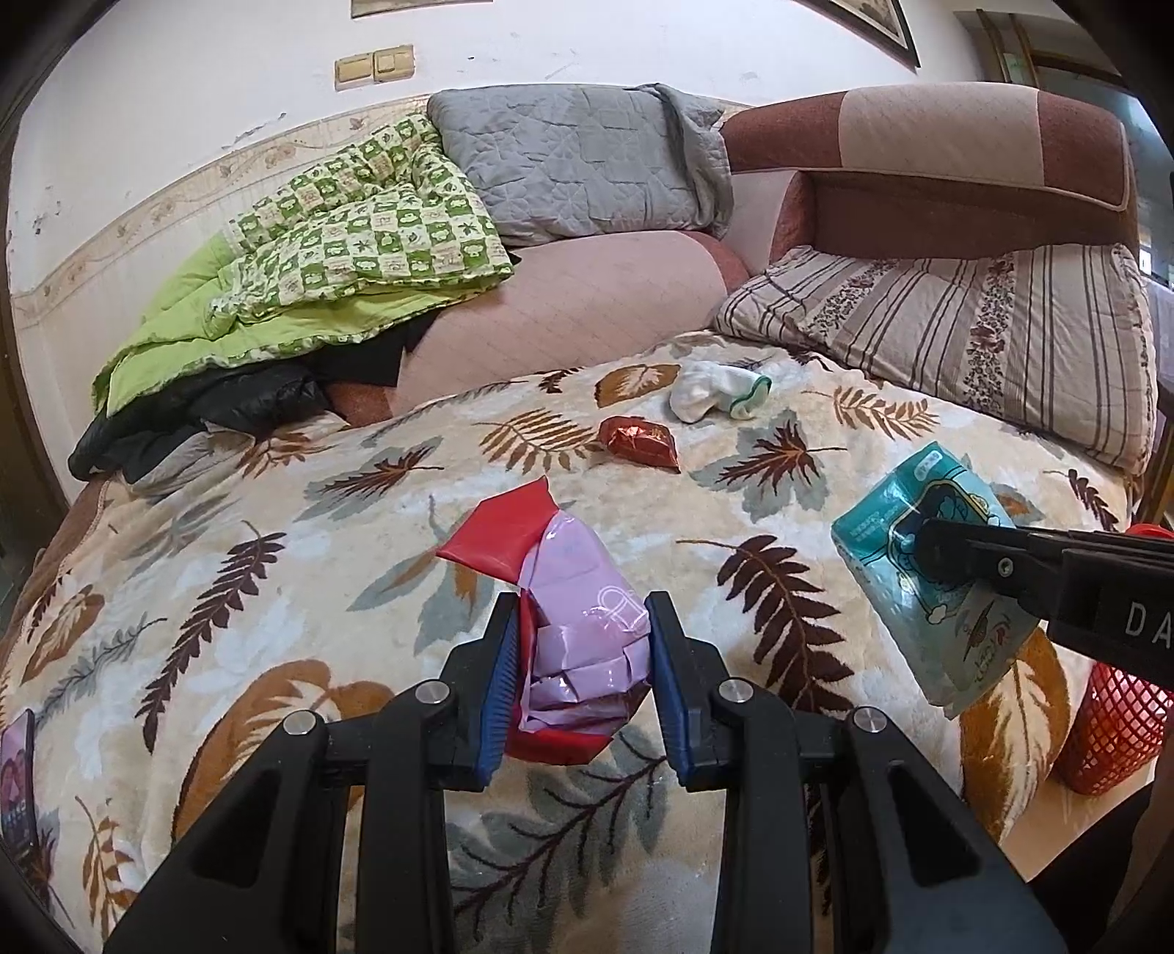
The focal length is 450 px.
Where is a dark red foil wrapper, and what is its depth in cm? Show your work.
Pixel: (633, 439)
Edge pixels: (599, 432), (676, 449)
Size in the image = √((676 − 599)² + (449 − 432)²) = 79 px
True size ≈ 6.6 cm
Depth = focal length × true size ÷ size in the image = 450 × 6.6 ÷ 79 = 37.6 cm
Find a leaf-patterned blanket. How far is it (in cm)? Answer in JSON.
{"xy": [283, 584], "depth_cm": 27.4}
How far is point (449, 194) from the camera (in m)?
0.57
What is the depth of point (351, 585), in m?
0.27
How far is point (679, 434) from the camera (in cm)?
43.1
